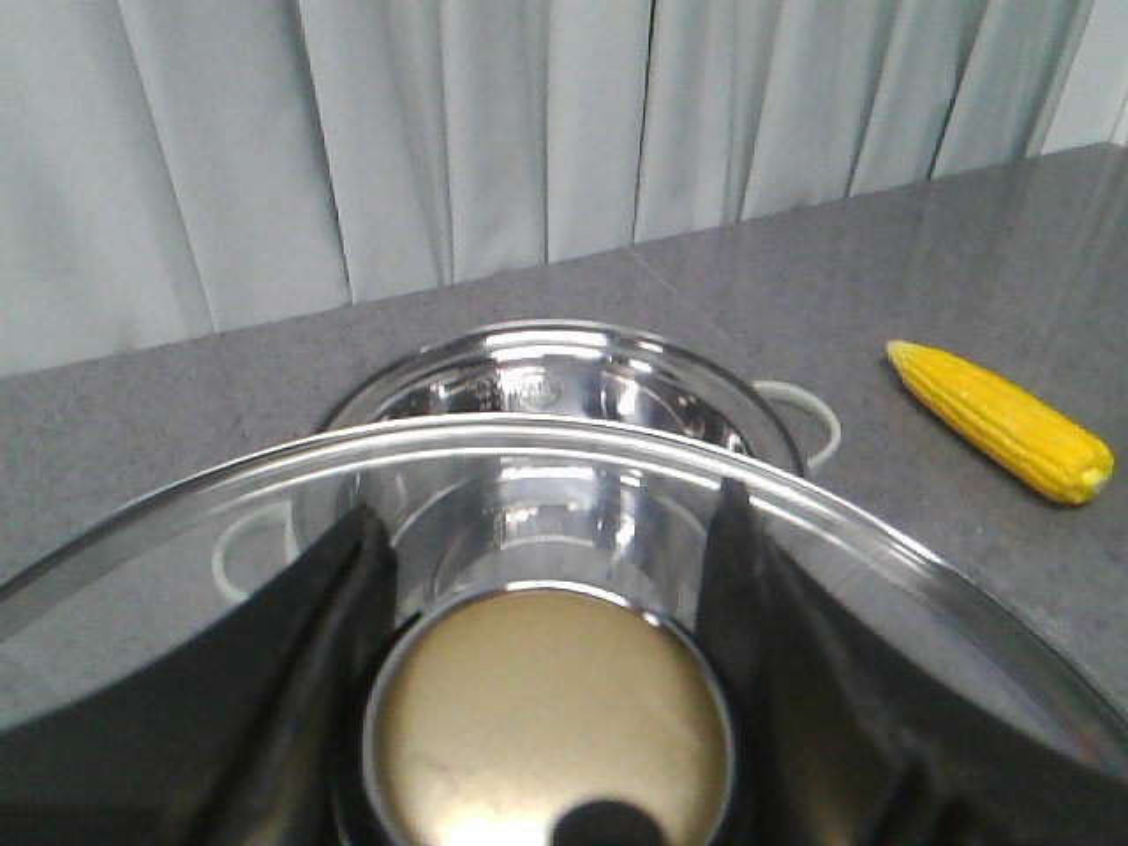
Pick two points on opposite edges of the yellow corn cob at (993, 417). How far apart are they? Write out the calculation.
Real size ≈ 4.9 cm
Endpoints: (975, 445), (1015, 385)
Apparent size = sqrt((1015 - 975)^2 + (445 - 385)^2) = 72 px
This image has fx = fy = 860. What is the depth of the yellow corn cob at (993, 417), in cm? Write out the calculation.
Distance = focal length * real size / apparent size = 860 * 4.9 / 72 = 58.5 cm
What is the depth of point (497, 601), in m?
0.107
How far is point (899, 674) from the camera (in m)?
0.082
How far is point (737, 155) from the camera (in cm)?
85.6
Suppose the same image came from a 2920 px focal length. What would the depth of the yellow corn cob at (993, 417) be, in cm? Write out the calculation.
Distance = focal length * real size / apparent size = 2920 * 4.9 / 72 = 198.7 cm
